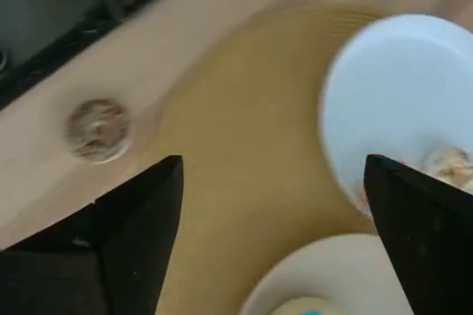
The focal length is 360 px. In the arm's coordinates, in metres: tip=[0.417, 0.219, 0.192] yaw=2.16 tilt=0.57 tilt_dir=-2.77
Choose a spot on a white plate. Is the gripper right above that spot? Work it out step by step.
White plate: at (420, 96)
Going straight down, the gripper lands at: (229, 184)
Gap right in the image ~ 0.178 m
Gap up in the image ~ 0.082 m
Image right, in the arm's axes = (cos(yaw), sin(yaw)) = (cos(2.16), sin(2.16)) = (-0.556, 0.831)
Image up, in the arm's axes = (-sin(yaw), cos(yaw)) = (-0.831, -0.556)
Move = gap right * image right + gap up * image up = 0.178 * (-0.556, 0.831) + 0.082 * (-0.831, -0.556) = (-0.167, 0.102) m
Target = tip + move = (0.417, 0.219) + (-0.167, 0.102) = (0.250, 0.321) m
Length of the move = sqrt((-0.167)**2 + 0.102**2) = 0.196 m
Lined up (within 0.02 m)? 0.196 >= 0.02, so no
